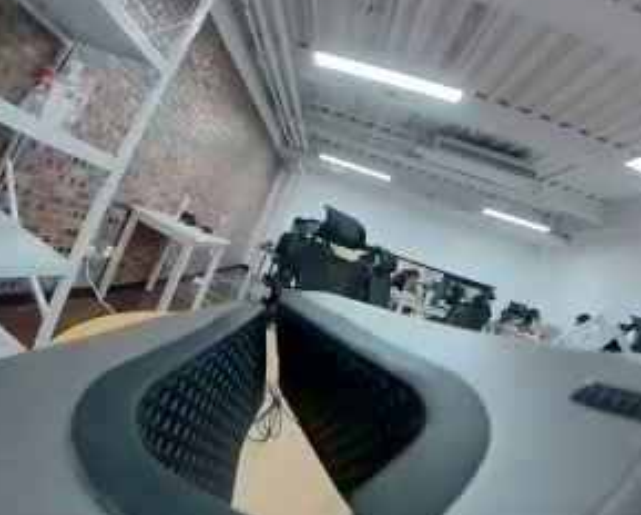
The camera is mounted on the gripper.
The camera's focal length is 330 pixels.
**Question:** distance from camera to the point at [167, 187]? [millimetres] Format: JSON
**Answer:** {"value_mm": 2482}

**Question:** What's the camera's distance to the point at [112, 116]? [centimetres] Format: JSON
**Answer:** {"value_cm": 151.5}

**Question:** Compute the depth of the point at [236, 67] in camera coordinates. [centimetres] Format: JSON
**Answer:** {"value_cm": 262.2}

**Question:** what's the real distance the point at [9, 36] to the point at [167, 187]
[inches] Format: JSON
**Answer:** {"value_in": 69.3}

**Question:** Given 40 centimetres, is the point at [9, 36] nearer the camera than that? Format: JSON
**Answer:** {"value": false}

